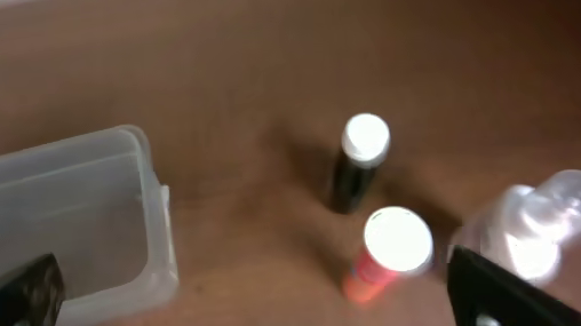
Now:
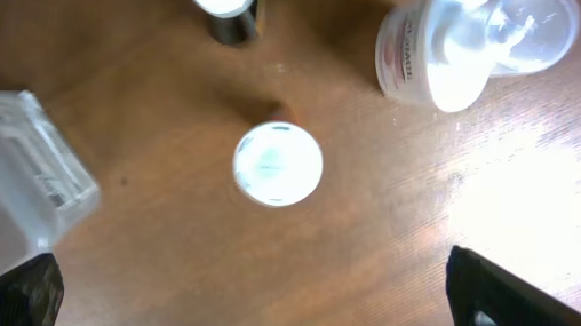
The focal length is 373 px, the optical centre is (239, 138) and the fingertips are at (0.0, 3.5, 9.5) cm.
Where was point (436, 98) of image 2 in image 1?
[516, 263]
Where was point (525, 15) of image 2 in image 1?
[574, 191]
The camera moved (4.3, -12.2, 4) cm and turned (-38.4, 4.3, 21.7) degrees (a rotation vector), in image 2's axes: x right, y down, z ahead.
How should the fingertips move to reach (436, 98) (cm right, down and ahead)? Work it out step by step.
Same point in image 1: (516, 263)
Lens distortion: small
Corrected for the turn = (516, 263) rotated by (38.4, -4.3, -21.7) degrees = (477, -106)
Parallax in y = -106 - 98 = -204 px
Pixels from centre = -106 - 138 = -244 px
Depth = (focal length · move down - pixels from centre · move ahead) / parallax = (373 · (-12.2) - (-244) · 4) / (-204) = (-4550.6 - (-976)) / (-204) = -3574.6 / (-204) = 17.5 cm
Right of the camera = (x - centre x) · depth / focal length = (436 - 239) · 17.5 / 373 = 9.2 cm
Down from the camera = (y - centre y) · depth / focal length = (98 - 138) · 17.5 / 373 = -1.9 cm
From the fingertips = (right, down, depth) - fingertips = (9.2, -1.9, 17.5) - (0.0, 3.5, 9.5) = (9.2, -5.4, 8.0) cm
Between the fingers? no
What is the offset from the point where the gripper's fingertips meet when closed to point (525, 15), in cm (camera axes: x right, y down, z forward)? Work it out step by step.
Same point in image 1: (574, 191)
Lens distortion: small
Corrected for the turn = (574, 191) rotated by (38.4, -4.3, -21.7) degrees = (552, -232)
Parallax in y = -232 - 15 = -247 px
Pixels from centre = -232 - 138 = -370 px
Depth = (focal length · move down - pixels from centre · move ahead) / parallax = (373 · (-12.2) - (-370) · 4) / (-247) = (-4550.6 - (-1480)) / (-247) = -3070.6 / (-247) = 12.4 cm
Right of the camera ≈ 9.7 cm
Down from the camera ≈ -4.1 cm
From the fingertips = (right, down, depth) - fingertips = (9.7, -4.1, 12.4) - (0.0, 3.5, 9.5) = (9.7, -7.6, 2.9) cm
Between the fingers? no
